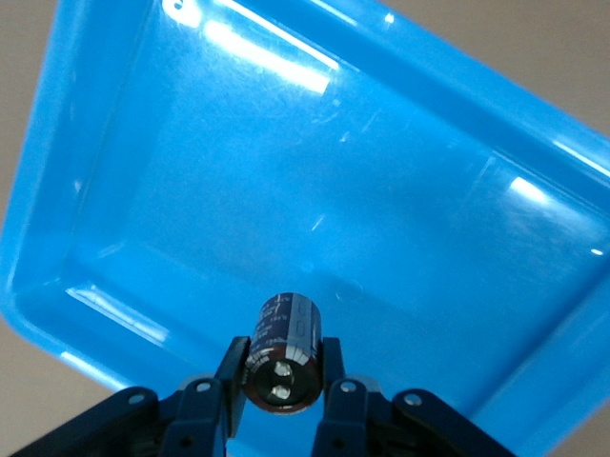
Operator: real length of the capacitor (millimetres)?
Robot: roughly 50 millimetres
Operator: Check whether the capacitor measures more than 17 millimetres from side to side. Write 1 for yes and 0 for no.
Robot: 1
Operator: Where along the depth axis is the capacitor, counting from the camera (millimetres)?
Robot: roughly 132 millimetres
